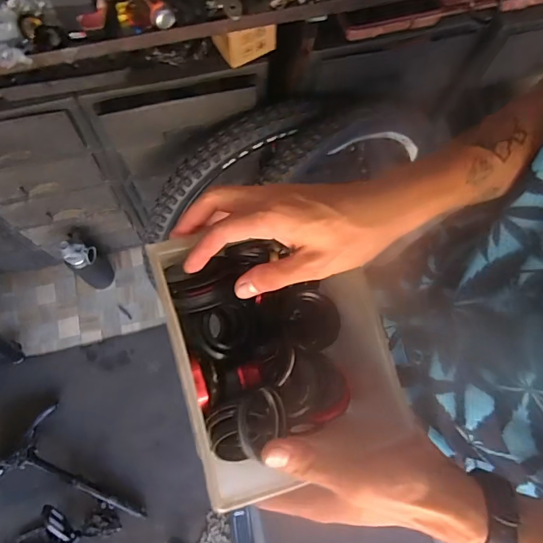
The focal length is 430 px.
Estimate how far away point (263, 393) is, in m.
0.324
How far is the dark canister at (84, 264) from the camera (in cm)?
134.2
